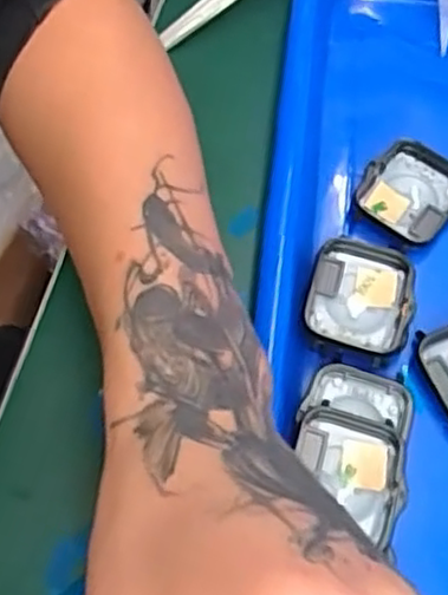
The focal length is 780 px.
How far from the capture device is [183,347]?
225 mm

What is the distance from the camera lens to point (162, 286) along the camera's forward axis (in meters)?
0.234

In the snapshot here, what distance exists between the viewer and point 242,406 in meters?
0.221

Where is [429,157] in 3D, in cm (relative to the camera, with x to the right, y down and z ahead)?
(8.8, -6.1, 33.5)

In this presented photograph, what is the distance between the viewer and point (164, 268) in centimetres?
23.8

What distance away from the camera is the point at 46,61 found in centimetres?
28.4

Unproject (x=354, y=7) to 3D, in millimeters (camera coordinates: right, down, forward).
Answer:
(70, -155, 402)

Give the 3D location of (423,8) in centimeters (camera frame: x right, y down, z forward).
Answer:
(10.1, -14.5, 38.0)

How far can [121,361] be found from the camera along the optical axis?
0.738 ft

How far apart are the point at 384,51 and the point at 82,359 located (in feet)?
0.838

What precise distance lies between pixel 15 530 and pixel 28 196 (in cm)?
61.7

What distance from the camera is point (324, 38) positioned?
1.205ft

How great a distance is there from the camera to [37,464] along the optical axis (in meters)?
0.301

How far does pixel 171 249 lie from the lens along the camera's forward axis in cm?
24.4
